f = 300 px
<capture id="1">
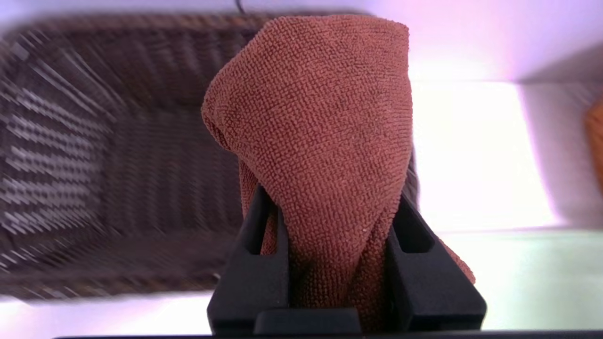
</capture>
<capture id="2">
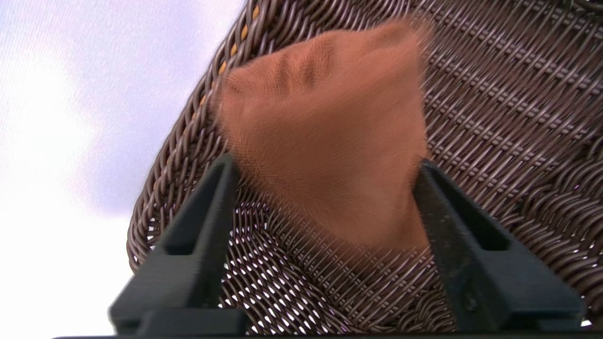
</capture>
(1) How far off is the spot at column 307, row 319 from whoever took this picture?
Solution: 8.3 in
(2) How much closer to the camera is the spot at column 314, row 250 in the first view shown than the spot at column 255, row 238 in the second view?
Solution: 6.7 in
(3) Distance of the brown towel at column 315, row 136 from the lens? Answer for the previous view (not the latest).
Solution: 3.0 in
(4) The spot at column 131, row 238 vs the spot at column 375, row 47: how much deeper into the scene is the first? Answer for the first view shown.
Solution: 7.6 in
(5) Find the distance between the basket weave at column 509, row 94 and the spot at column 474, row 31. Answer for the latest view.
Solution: 1.7 in
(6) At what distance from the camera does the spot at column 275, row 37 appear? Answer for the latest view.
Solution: 6.2 in
